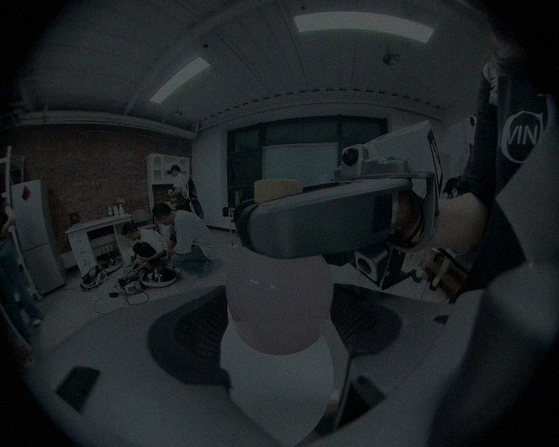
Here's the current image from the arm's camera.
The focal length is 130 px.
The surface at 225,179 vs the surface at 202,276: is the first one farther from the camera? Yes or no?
yes
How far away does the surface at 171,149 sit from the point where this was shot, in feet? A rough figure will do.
8 feet
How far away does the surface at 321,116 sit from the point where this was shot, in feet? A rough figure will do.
7 feet
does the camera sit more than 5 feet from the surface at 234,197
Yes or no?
yes
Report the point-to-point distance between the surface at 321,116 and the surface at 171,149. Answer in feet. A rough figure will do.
12 feet
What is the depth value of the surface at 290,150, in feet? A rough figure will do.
8 feet
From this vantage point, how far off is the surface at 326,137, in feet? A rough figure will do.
7 feet
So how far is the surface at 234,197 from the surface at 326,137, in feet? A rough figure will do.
8 feet
